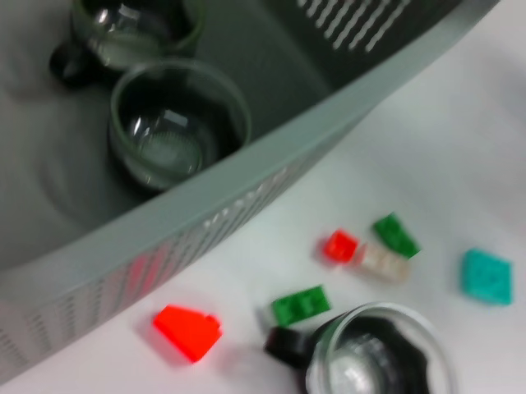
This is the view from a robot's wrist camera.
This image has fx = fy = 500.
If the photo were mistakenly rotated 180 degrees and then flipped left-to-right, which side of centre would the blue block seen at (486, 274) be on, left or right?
Right.
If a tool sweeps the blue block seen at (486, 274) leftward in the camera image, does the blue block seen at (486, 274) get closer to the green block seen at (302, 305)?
Yes.
